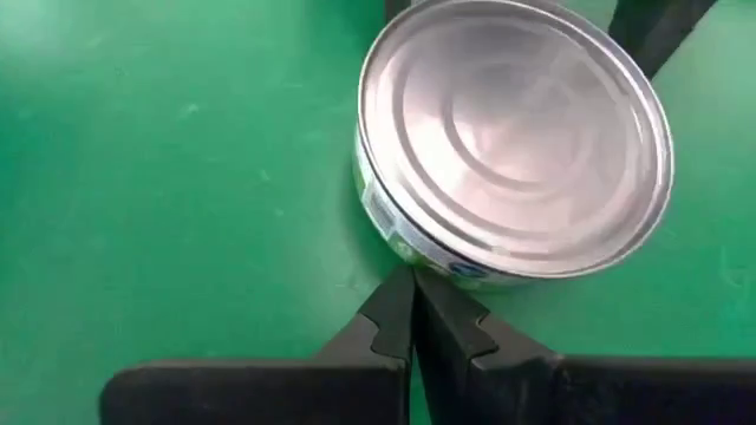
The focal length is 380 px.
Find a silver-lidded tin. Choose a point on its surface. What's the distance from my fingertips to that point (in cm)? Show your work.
Where the fingertips would meet: at (416, 282), depth ≈ 11.0 cm
Silver-lidded tin: at (515, 139), depth ≈ 9.4 cm
Ahead = object depth − fingertip depth = 9.4 − 11.0 = -1.6 cm
Right of the fingertips ≈ 2.3 cm
Down from the fingertips ≈ -3.8 cm
Total distance = √(ahead² + right² + down²) = √((-1.6)² + 2.3² + (-3.8)²) = 4.7 cm
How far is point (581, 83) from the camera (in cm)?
10.0
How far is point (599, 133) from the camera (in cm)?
9.6
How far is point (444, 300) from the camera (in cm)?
7.9
